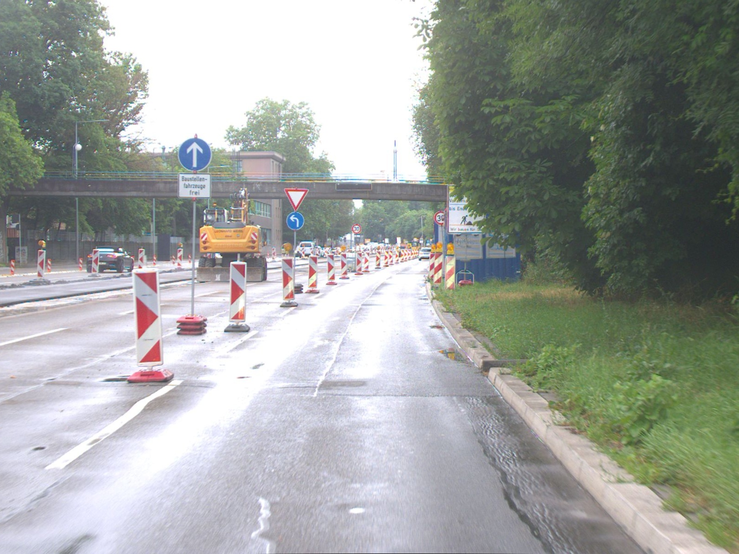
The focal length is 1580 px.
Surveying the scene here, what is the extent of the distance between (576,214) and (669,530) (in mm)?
20301

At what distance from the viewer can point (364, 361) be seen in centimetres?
2056

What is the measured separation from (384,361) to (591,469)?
33.9ft

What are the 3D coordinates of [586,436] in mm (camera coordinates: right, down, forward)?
(1592, 1168, 11615)

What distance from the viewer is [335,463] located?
36.1ft

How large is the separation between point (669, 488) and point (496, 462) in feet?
7.32

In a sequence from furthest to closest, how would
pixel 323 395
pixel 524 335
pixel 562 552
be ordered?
pixel 524 335, pixel 323 395, pixel 562 552

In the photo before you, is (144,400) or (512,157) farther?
(512,157)

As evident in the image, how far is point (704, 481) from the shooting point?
8.76 metres

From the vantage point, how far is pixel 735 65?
15541 mm

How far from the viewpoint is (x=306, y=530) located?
8579 millimetres

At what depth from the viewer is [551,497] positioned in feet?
31.5

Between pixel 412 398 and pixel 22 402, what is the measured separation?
380 cm

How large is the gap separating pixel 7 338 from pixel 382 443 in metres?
13.6

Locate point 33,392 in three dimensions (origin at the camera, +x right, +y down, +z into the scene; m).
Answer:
(-3.42, 1.16, 16.14)

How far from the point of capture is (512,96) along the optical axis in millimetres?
28786

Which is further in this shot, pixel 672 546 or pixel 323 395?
pixel 323 395

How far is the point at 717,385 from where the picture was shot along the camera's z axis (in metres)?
13.2

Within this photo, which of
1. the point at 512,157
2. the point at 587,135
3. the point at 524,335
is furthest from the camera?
the point at 512,157

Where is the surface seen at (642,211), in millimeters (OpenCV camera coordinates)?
(3838, -915, 22219)

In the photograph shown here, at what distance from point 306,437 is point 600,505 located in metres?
3.67

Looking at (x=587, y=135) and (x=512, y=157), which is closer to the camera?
(x=587, y=135)

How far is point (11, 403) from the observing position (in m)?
15.0
